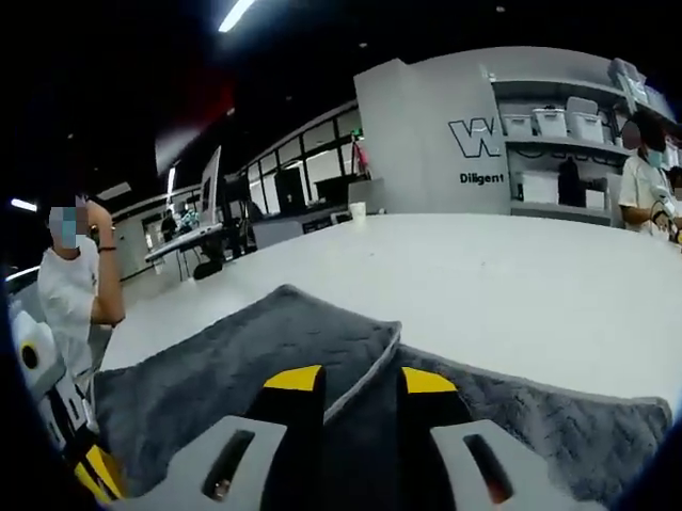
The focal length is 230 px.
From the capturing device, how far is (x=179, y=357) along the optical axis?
0.191 m

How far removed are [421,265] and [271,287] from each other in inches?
11.63

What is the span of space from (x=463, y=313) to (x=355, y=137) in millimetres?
3927

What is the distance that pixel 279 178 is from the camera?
111.75 inches

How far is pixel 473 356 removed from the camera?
0.176 metres

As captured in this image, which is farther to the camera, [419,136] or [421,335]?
[419,136]

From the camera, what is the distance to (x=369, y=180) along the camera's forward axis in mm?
2685

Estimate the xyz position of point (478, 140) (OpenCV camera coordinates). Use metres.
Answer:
(1.496, -1.303, 1.919)

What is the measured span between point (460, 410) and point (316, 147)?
15.409 ft

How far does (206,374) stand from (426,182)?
2.667m

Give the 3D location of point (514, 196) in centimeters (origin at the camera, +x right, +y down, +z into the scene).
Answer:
(157.0, -56.1, 155.8)

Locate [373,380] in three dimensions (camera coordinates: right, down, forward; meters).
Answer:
(0.025, 0.099, 0.159)

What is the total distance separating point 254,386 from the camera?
0.526 ft

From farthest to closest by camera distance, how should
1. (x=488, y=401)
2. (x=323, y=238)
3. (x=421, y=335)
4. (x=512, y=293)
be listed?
(x=323, y=238)
(x=512, y=293)
(x=421, y=335)
(x=488, y=401)

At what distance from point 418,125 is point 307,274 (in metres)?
2.581

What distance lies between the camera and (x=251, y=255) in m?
0.623

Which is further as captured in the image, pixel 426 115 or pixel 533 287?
pixel 426 115

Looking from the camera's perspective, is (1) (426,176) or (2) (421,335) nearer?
(2) (421,335)

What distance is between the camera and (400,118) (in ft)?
7.560

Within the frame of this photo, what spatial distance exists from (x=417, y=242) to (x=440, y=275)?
10.46 inches

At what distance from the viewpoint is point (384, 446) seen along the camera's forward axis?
0.101 meters

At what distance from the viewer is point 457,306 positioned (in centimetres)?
27.2

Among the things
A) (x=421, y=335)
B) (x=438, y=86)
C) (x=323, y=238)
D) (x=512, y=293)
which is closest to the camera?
(x=421, y=335)
